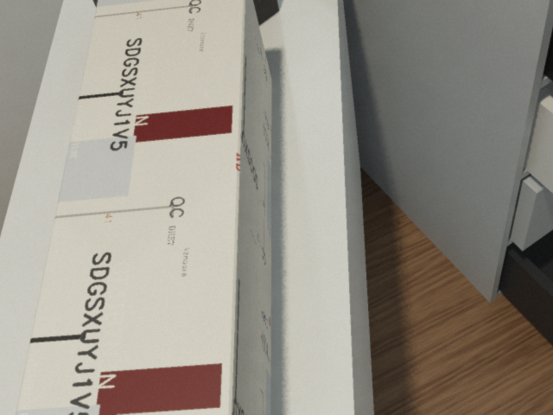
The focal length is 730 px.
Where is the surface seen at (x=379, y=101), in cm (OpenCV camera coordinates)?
(7.7, -7.9, 54.2)

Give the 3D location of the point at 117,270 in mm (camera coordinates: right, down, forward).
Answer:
(-52, 20, 239)

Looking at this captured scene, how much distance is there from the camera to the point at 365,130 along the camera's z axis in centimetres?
60.0

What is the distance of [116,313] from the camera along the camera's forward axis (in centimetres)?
23.0

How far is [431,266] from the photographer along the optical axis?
59.4 cm

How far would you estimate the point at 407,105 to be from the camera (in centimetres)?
50.4

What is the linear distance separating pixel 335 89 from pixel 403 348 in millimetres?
269

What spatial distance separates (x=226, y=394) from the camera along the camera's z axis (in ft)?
0.687

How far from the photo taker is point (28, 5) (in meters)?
0.483

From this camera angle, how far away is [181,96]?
278 mm

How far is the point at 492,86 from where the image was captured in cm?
39.6

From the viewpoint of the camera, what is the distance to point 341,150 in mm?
339

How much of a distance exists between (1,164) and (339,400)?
390 millimetres

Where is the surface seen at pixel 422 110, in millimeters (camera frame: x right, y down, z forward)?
(98, -66, 487)
